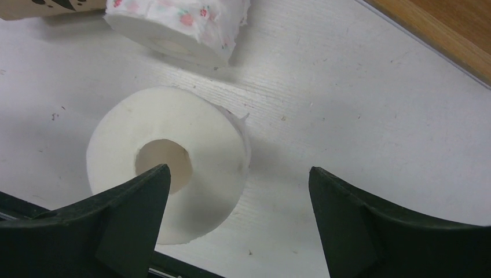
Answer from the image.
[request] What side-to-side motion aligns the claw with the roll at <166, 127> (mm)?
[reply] Measured sideways from the fingers, the position of the roll at <166, 127> is 49 mm to the left.
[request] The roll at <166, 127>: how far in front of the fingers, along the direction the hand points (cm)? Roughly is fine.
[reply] The approach-axis offset between the TCP and the roll at <166, 127> is 3 cm.
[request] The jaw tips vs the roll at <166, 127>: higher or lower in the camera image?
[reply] In the camera image, the jaw tips appear lower than the roll at <166, 127>.
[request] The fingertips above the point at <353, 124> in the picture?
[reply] No.
